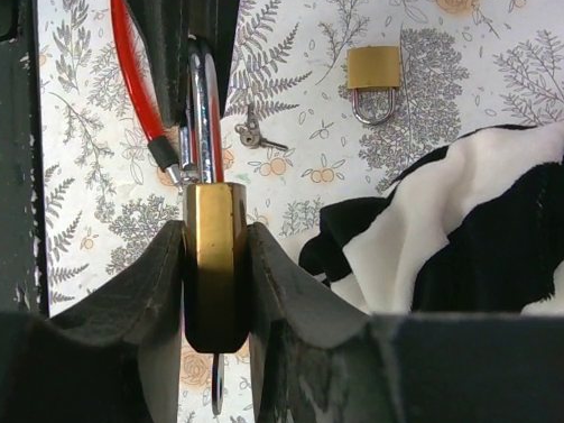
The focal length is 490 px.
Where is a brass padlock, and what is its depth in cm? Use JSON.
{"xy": [371, 61], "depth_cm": 35.1}
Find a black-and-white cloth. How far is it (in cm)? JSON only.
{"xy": [530, 223], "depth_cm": 23.3}
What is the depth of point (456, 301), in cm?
24.3
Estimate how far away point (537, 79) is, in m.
0.334
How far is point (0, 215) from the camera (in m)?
0.410
